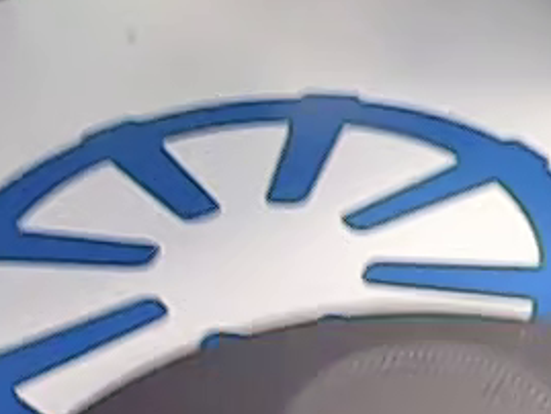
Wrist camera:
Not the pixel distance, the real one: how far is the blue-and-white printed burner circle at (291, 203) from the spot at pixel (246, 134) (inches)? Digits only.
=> 1.0
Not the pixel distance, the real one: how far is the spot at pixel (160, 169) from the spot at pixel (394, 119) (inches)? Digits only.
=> 1.6
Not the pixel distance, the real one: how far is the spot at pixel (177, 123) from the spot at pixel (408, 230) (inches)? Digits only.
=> 2.2
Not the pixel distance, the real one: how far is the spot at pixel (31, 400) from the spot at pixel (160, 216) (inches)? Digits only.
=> 1.8
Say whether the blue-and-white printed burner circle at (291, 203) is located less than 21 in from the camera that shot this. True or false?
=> True.
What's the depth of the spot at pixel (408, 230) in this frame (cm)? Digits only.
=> 20.5
